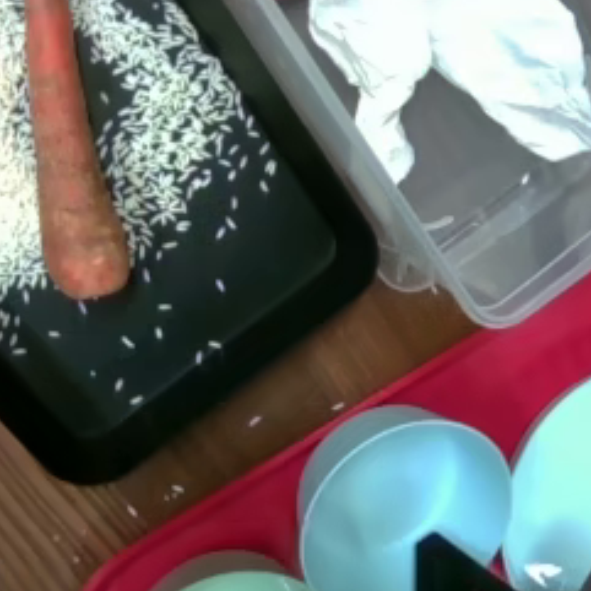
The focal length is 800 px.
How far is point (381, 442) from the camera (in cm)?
44.2
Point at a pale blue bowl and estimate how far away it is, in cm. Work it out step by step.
Pixel: (408, 479)
Endpoints: (302, 516), (508, 516)
Span in the image = 508 − 302 = 206 px
Real span ≈ 11.5 cm
Depth = focal length × real span ÷ span in the image = 800 × 11.5 ÷ 206 = 44.7 cm
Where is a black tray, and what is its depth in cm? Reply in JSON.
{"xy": [297, 266], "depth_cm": 41.5}
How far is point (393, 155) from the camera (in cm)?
40.5
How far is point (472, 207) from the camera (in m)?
0.437
